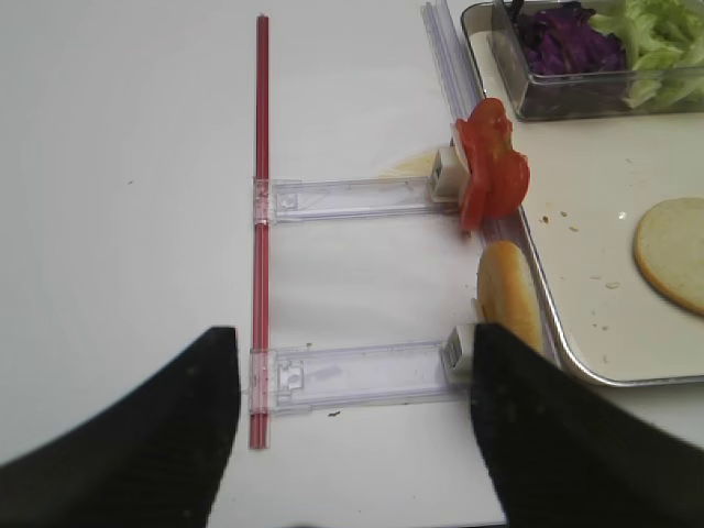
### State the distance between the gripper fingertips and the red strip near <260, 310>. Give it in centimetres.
24.5 cm from the fingertips.

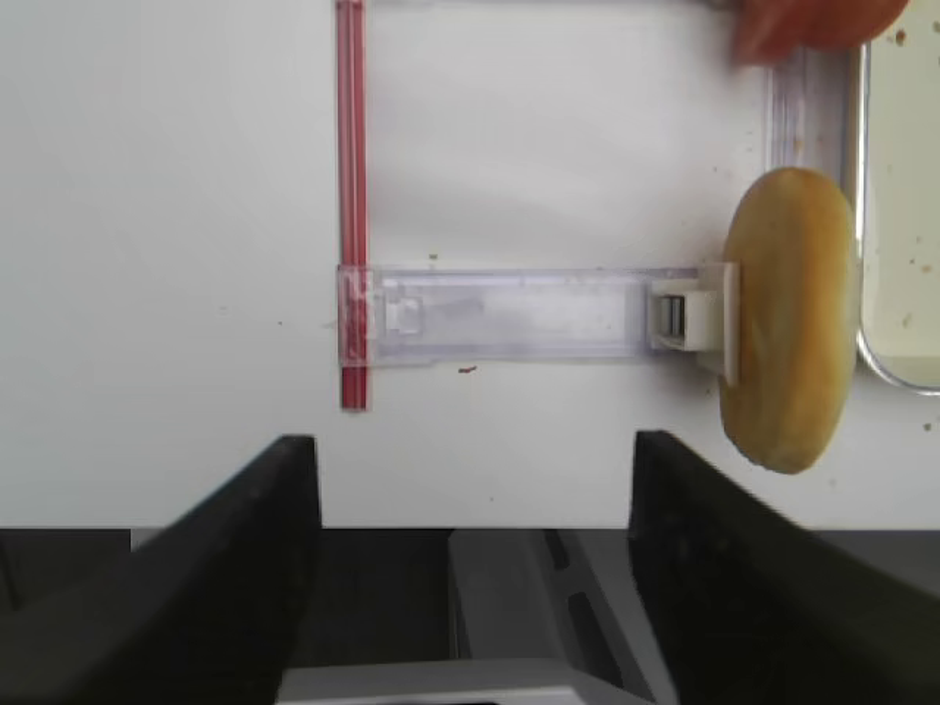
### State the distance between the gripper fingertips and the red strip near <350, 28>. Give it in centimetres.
21.1 cm from the fingertips.

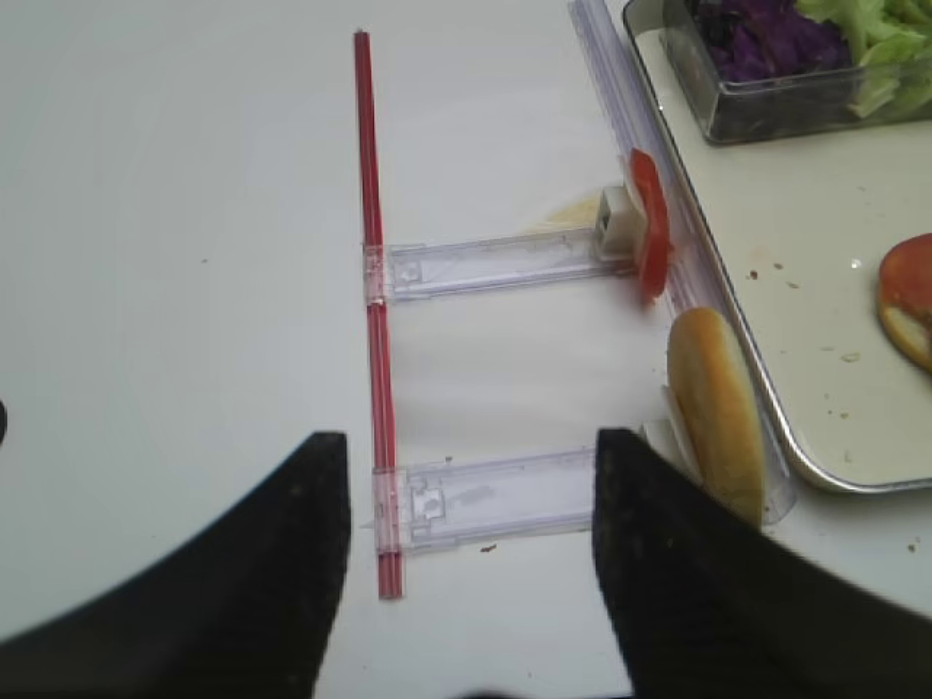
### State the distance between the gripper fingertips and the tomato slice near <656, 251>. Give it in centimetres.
25.7 cm from the fingertips.

